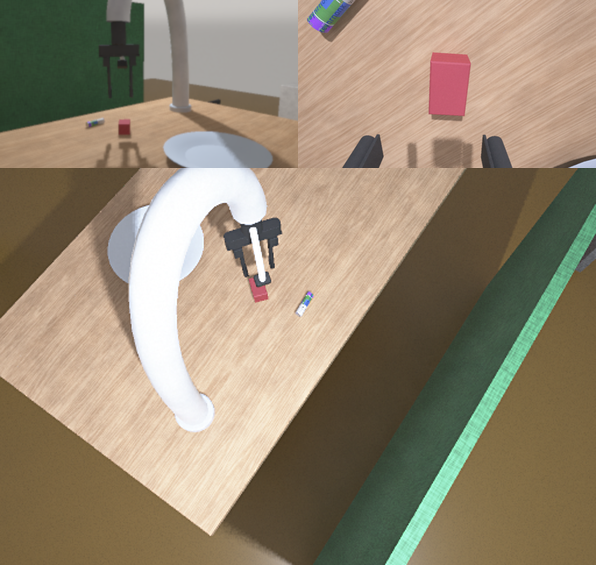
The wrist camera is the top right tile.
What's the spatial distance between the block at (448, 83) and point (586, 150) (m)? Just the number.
0.210

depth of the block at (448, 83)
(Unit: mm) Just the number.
170

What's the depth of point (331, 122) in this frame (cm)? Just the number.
22.5

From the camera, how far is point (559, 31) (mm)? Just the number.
186

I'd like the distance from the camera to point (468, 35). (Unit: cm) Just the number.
18.7

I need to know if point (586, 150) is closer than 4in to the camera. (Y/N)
N

